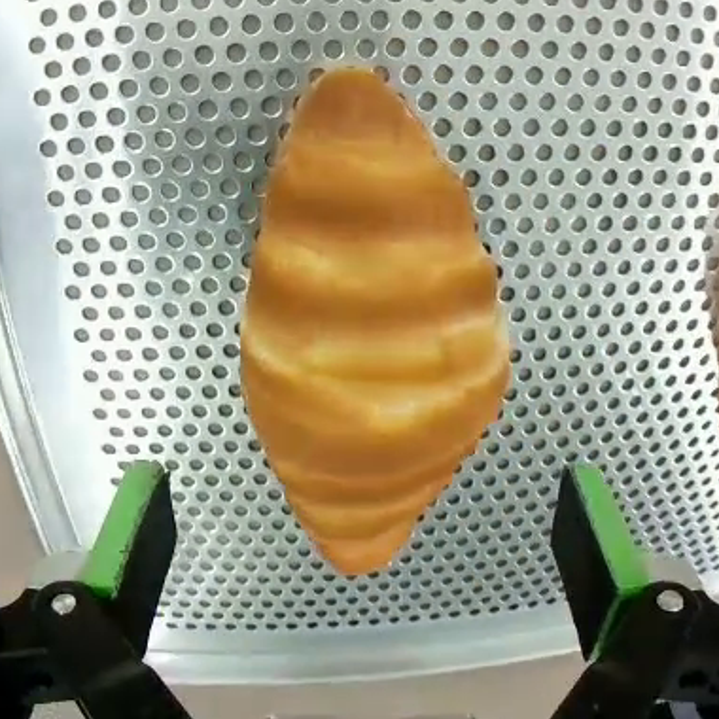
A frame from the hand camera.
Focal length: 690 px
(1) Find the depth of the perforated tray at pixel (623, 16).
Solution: 16.7cm
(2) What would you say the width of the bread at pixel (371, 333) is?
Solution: 6.1cm
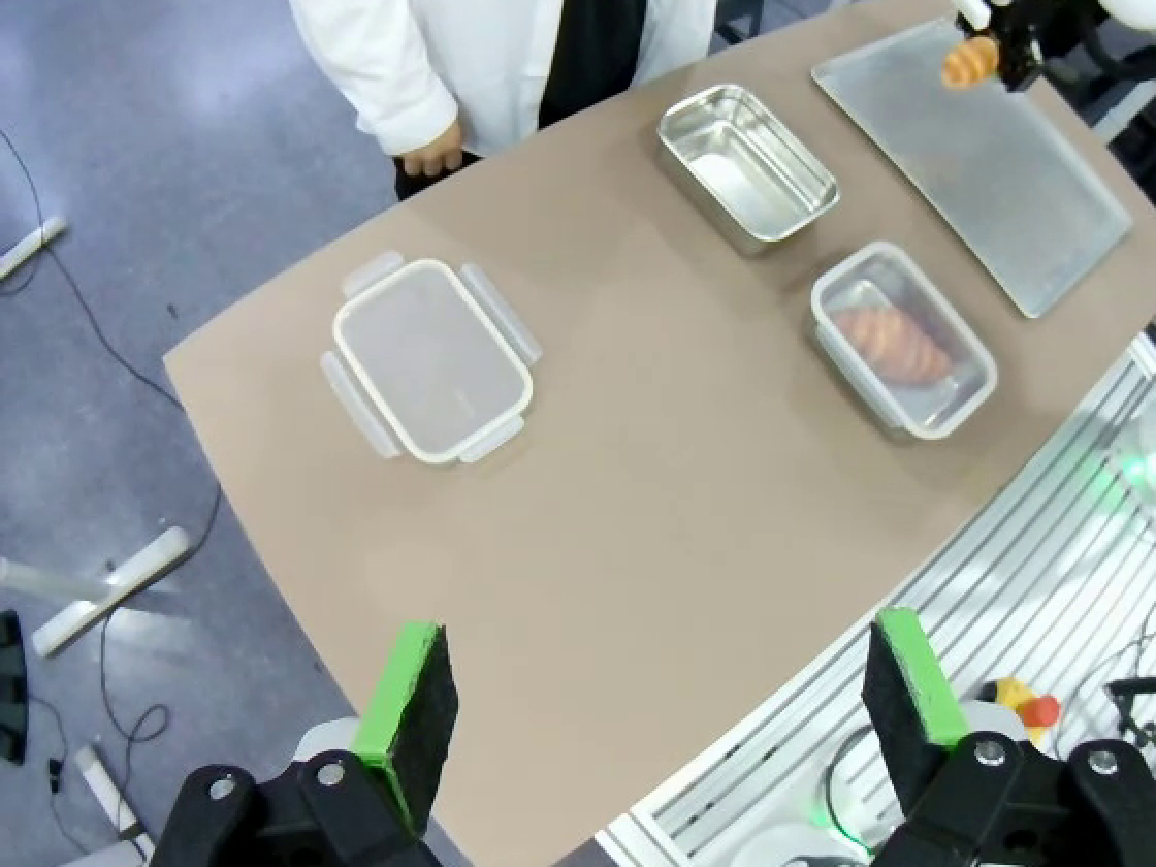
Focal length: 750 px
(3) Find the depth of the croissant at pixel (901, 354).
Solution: 74.3cm
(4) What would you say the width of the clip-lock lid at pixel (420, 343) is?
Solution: 13.2cm
